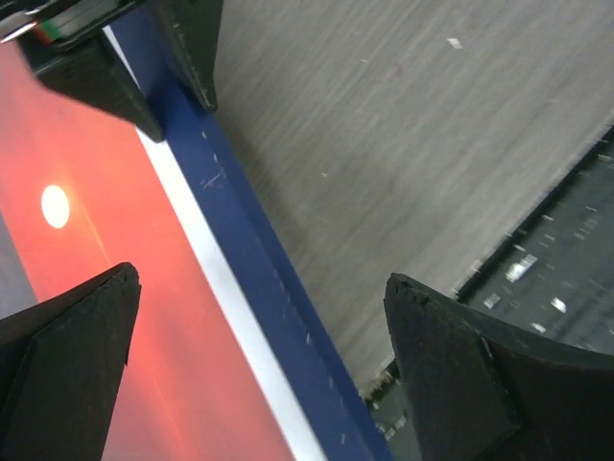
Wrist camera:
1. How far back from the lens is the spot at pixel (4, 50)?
26.2 cm
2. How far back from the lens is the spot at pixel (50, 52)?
12.4 cm
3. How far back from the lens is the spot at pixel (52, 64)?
12.5 cm
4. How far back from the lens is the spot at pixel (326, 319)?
26.9 cm
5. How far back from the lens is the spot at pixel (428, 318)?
11.0 cm
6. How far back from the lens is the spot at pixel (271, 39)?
27.9 cm
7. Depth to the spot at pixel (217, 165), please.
18.6 cm
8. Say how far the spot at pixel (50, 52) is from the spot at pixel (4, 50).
19.6 cm
